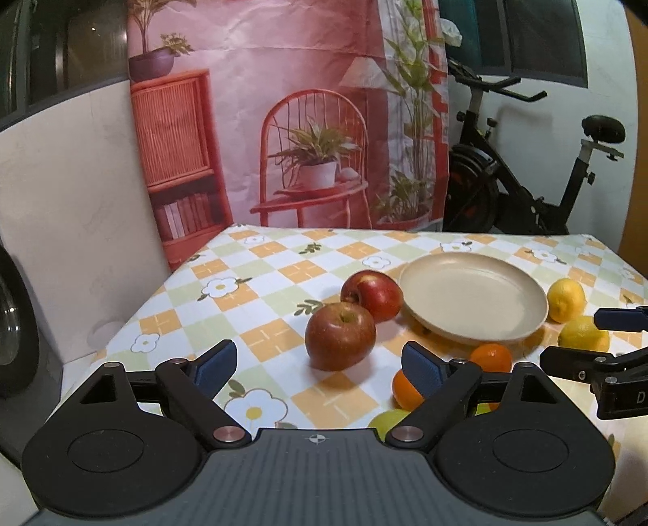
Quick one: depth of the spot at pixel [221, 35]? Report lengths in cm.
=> 61.1
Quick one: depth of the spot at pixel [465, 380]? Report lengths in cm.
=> 8.3
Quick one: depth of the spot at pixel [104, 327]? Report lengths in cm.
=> 101.3
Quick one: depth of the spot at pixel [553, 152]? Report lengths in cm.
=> 106.7
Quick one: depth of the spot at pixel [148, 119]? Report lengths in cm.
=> 61.6
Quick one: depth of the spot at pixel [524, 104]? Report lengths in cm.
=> 110.2
